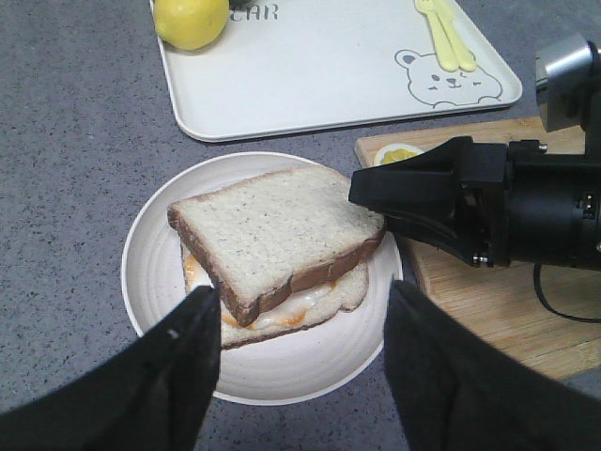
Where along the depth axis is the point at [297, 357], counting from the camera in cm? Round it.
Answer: around 32 centimetres
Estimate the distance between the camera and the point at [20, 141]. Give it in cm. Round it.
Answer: around 39 centimetres
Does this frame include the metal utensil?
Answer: no
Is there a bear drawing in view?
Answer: yes
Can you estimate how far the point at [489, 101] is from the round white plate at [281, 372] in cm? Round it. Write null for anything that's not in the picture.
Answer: around 37 centimetres
